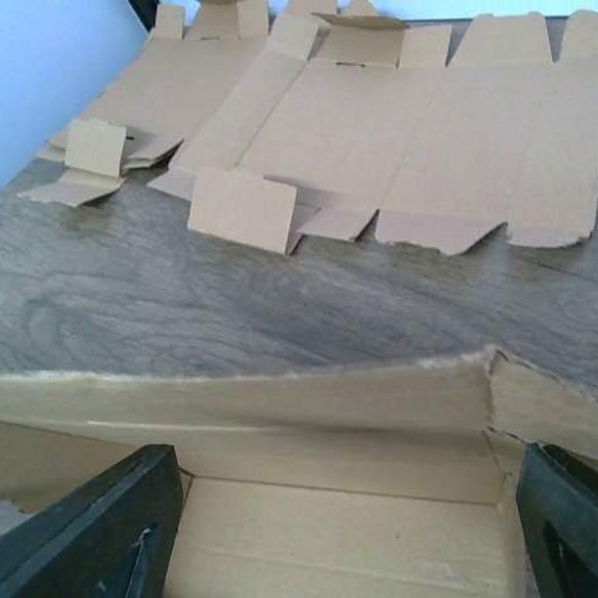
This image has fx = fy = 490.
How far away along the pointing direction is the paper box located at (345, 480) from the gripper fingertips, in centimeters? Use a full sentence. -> The remaining forward travel before the fingers are even with the paper box located at (345, 480) is 10.2cm.
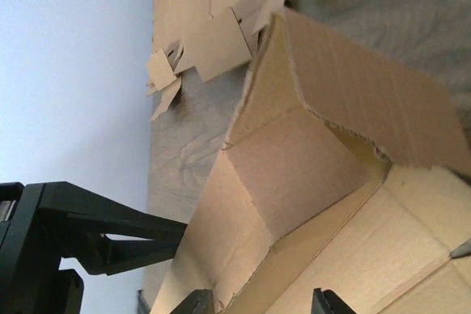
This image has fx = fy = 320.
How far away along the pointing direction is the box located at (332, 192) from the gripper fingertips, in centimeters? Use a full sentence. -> The remaining forward travel before the fingers are even with the box located at (332, 192) is 2.4cm.
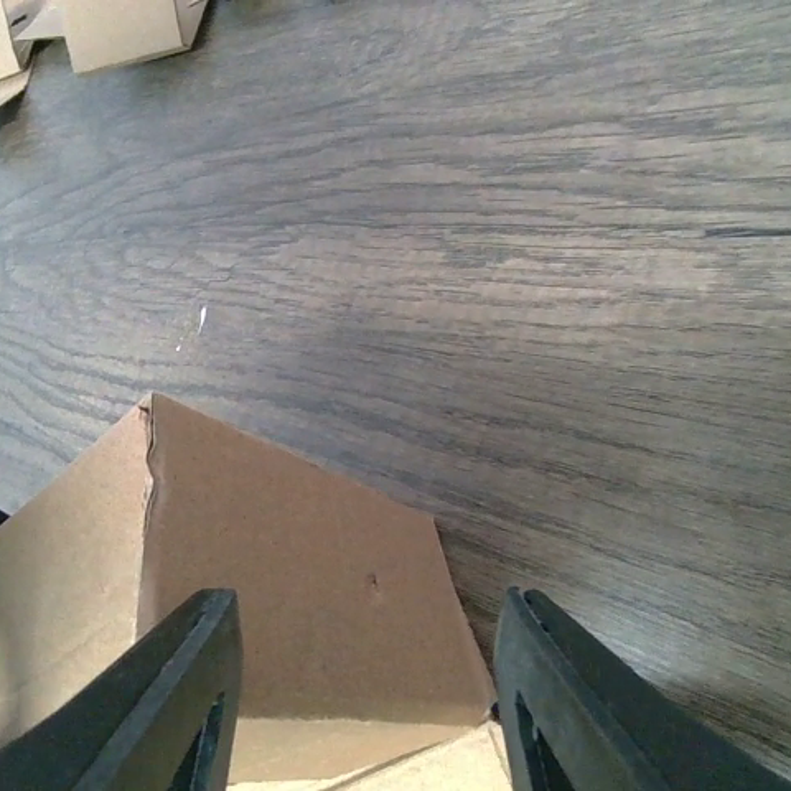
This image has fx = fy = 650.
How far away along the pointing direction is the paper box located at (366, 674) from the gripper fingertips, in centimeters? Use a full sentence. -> The remaining forward travel before the fingers are even with the paper box located at (366, 674) is 1.6cm.
